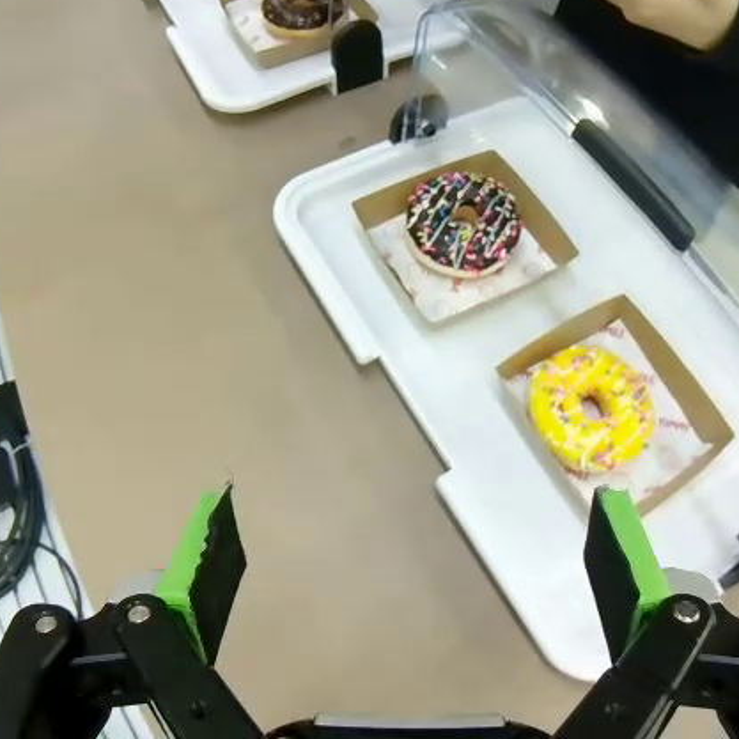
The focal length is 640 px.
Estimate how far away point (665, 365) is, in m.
0.461
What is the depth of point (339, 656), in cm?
37.8
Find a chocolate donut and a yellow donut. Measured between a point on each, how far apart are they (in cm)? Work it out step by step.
Chocolate donut: pixel (463, 217), depth: about 51.8 cm
Yellow donut: pixel (582, 374), depth: about 43.7 cm
Difference in the image plane: about 14.5 cm
Depth difference = 51.8 - 43.7 = 8.1 cm
Distance = sqrt(difference in the image plane^2 + depth difference^2) = sqrt(14.5^2 + 8.1^2) = 16.6 cm
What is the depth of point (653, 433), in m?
0.445
